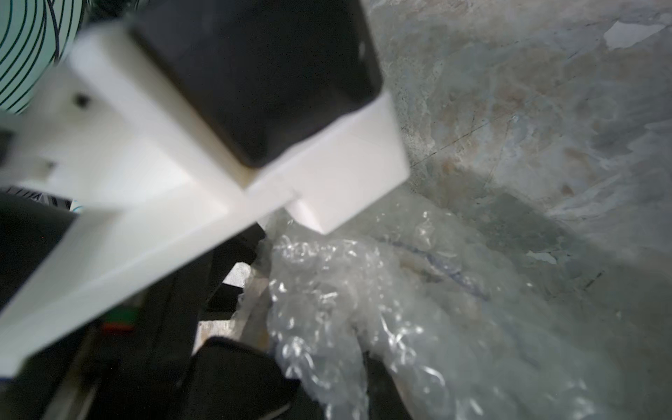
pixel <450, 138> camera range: 142 mm
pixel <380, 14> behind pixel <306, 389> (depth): 120 mm
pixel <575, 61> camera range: 125 mm
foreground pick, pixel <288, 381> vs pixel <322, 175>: pixel <322, 175>
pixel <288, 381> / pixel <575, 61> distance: 195 mm
